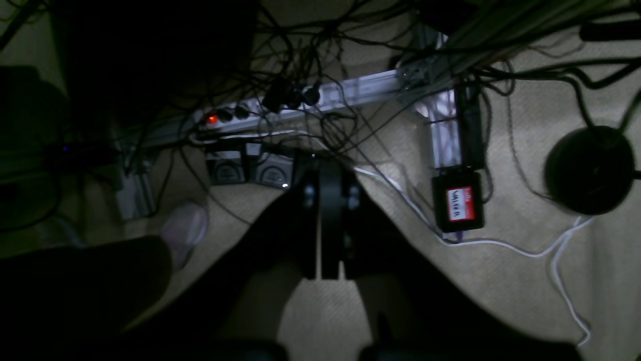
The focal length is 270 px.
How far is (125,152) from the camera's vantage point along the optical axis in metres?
0.703

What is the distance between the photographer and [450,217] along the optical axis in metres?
0.621

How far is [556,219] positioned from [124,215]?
1.152m

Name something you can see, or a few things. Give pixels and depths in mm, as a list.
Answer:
- carpeted floor (501, 271): 746 mm
- power strip (284, 114): 633 mm

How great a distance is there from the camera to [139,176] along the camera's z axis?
73.1 cm

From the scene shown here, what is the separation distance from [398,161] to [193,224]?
573 mm

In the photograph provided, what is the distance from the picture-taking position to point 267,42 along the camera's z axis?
686 millimetres

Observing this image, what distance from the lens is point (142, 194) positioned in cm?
73.8

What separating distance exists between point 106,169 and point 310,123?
56.6 centimetres

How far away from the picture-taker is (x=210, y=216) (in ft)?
2.546

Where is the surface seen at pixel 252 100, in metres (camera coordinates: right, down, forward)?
(-0.168, -0.188, 0.618)

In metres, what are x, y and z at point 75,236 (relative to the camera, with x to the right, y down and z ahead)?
(-0.705, 0.149, 0.757)

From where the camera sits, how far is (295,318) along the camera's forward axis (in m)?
0.807

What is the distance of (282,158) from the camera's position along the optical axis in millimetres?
697

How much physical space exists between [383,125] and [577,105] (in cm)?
47.3
